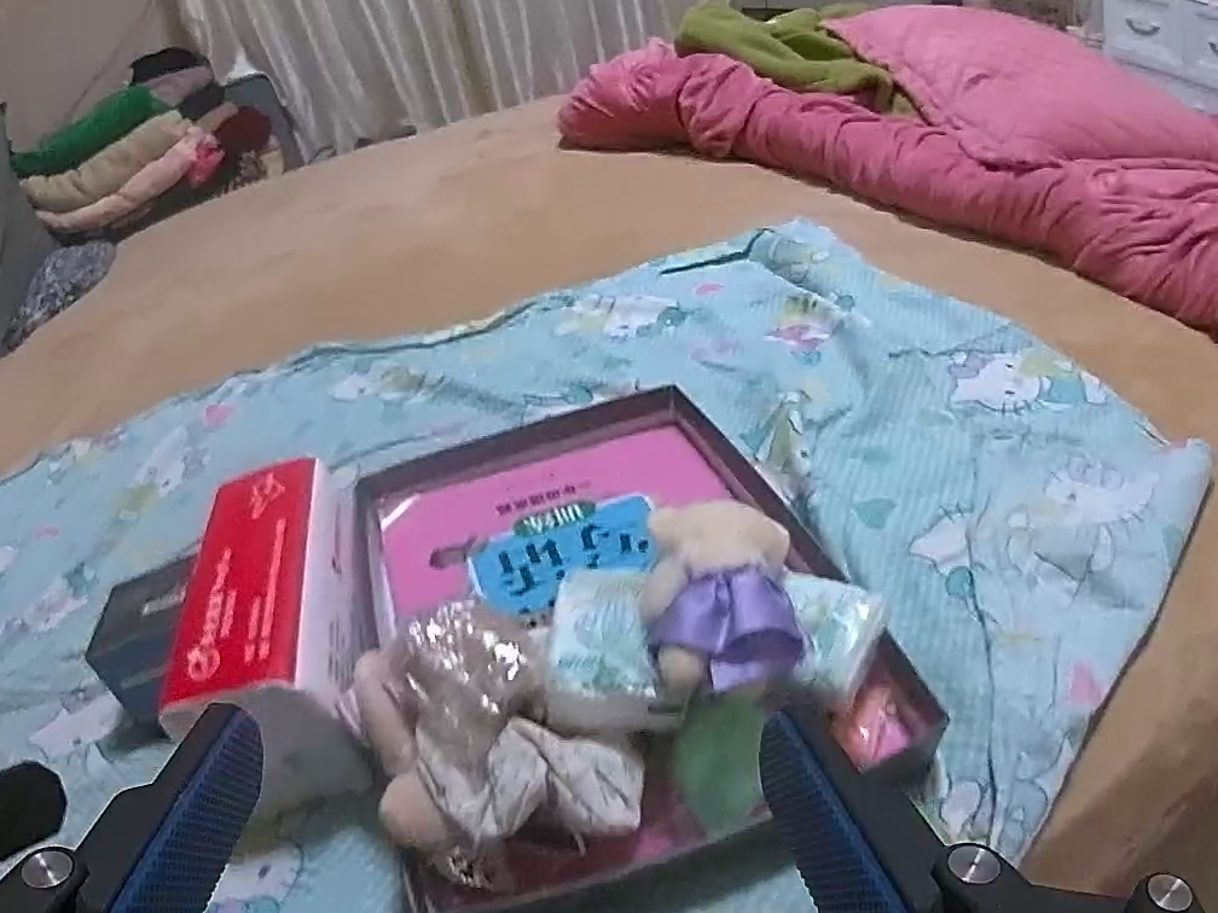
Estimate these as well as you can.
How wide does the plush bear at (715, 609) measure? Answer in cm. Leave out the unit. 5.6
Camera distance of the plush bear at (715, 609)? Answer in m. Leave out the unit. 0.264
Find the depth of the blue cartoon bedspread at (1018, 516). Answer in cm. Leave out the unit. 35.7
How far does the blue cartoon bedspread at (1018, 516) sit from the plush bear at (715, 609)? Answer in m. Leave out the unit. 0.234
